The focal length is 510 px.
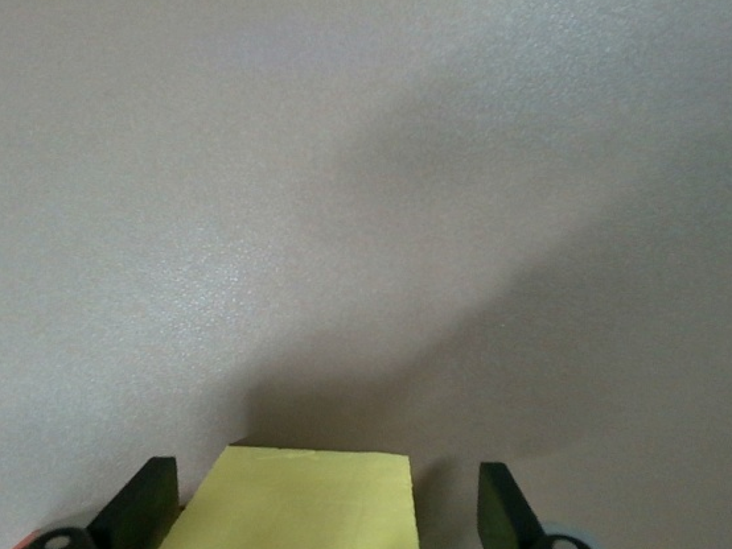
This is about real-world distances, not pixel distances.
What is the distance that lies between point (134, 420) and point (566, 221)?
0.160 meters

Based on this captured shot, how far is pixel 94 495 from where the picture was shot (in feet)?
0.590

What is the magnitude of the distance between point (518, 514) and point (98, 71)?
0.582 feet

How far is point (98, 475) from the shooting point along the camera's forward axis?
0.179 metres

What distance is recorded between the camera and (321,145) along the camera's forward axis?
0.535 ft

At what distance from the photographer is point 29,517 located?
182 millimetres

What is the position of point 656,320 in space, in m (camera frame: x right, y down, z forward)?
(0.094, 0.015, 0.165)

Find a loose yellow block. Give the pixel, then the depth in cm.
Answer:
(292, 527), 13.0 cm

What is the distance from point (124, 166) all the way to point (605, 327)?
0.165 metres

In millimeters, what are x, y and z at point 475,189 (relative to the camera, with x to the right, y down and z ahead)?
(34, -27, 163)

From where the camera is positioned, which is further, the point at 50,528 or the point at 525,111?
the point at 50,528

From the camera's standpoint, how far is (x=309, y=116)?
162 mm

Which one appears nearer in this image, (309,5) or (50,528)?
(309,5)

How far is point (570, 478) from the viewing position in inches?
6.75

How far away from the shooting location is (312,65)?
0.161 meters

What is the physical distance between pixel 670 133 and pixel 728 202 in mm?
28

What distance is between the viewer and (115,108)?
6.48 inches
